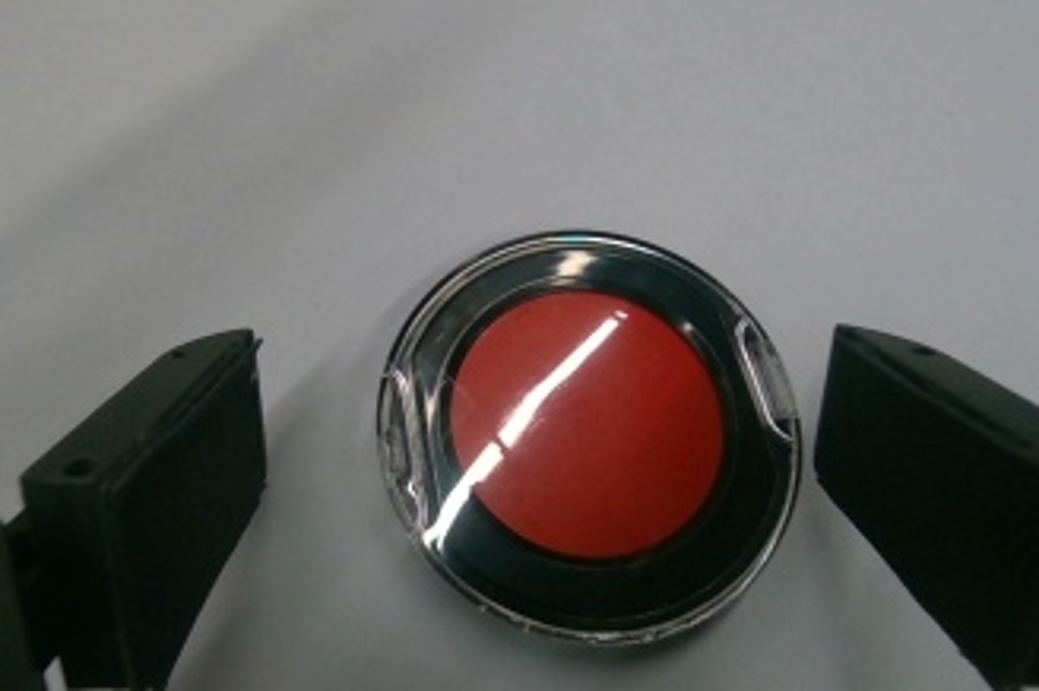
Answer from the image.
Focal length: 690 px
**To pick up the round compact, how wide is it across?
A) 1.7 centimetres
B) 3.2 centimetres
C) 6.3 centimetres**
C) 6.3 centimetres

